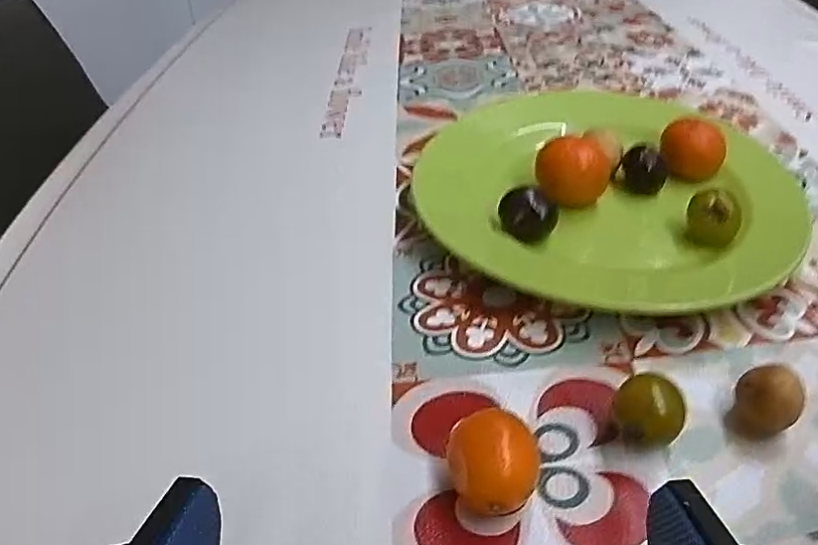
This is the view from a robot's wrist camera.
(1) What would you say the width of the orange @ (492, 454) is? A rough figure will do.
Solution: Width-wise, the orange @ (492, 454) comes in at 1in.
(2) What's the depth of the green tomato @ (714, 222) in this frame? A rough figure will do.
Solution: Looking through the camera, the green tomato @ (714, 222) is about 11in away.
